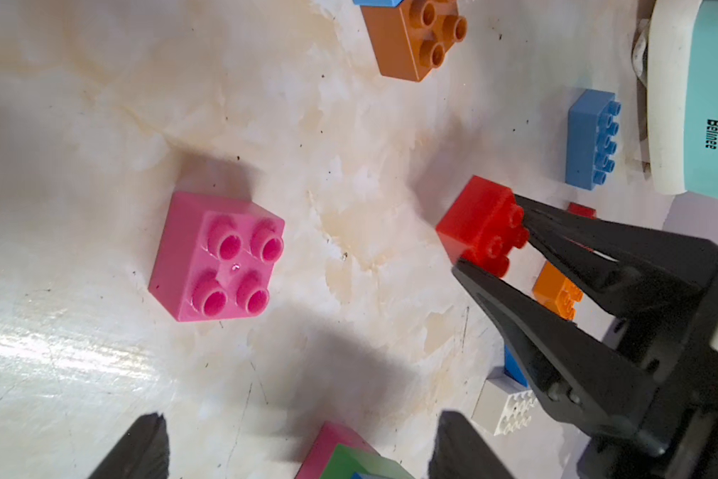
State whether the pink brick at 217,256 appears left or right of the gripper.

left

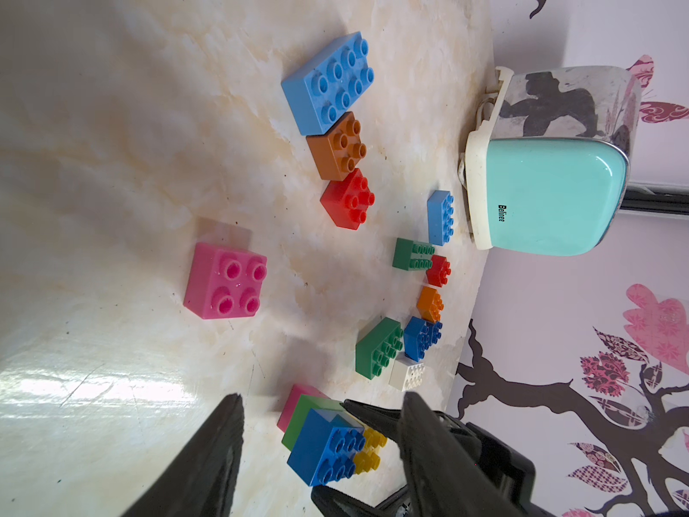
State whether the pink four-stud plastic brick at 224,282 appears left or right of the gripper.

left

